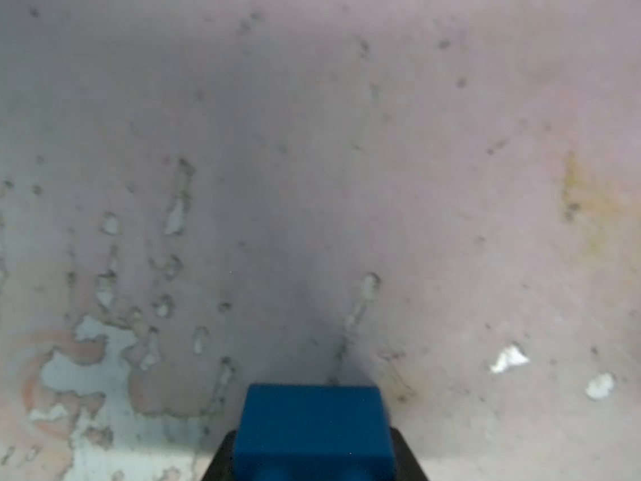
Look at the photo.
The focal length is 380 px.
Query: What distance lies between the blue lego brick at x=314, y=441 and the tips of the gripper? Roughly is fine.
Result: Distance is 2cm.
